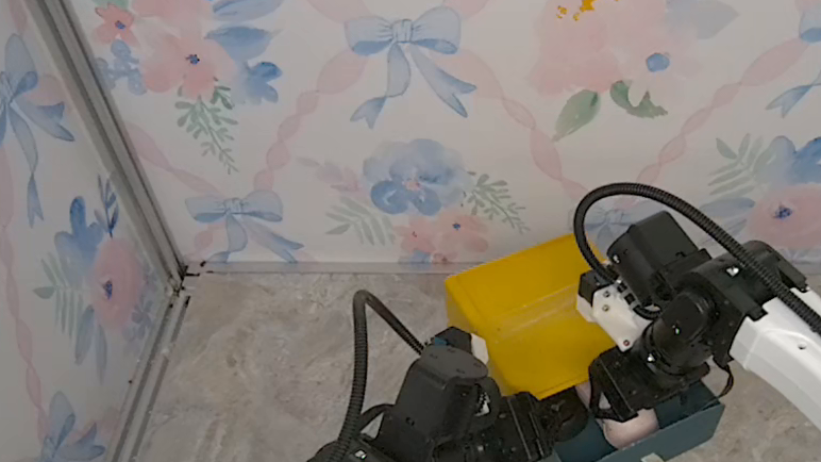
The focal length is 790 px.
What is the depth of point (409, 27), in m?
0.983
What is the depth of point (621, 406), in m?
0.749
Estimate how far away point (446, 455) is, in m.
0.667
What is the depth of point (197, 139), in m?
1.097
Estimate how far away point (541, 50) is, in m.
1.000
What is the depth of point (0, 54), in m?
0.867
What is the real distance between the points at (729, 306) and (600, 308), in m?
0.219
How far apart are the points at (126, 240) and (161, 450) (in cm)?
32.5
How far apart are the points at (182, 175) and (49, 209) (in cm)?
22.4
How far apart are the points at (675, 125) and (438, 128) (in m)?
0.323
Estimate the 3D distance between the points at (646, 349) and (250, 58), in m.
0.649
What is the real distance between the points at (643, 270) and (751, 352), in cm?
13.4
